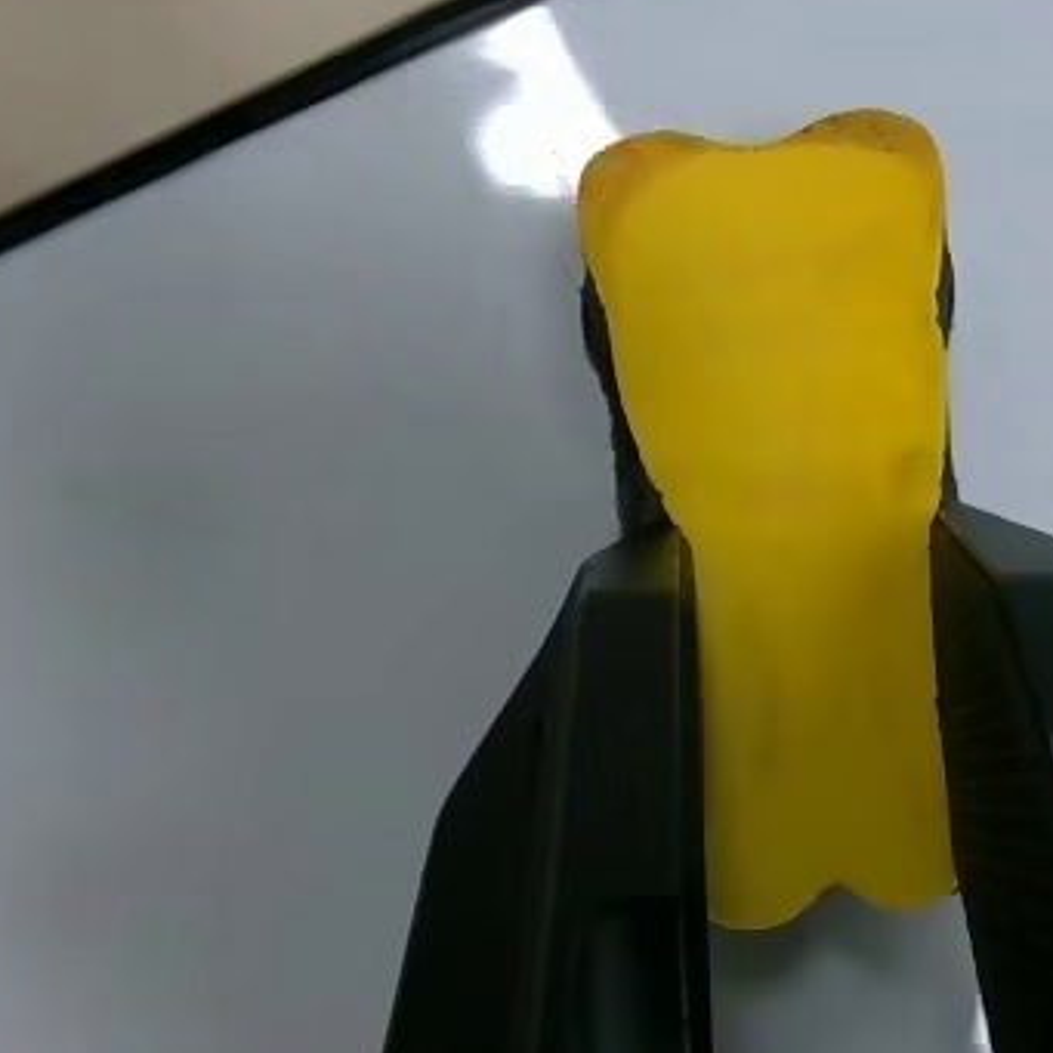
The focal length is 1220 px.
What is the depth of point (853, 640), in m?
0.098
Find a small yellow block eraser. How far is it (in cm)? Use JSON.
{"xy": [761, 273], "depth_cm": 10.5}
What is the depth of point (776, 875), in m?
0.096
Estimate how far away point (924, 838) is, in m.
0.097
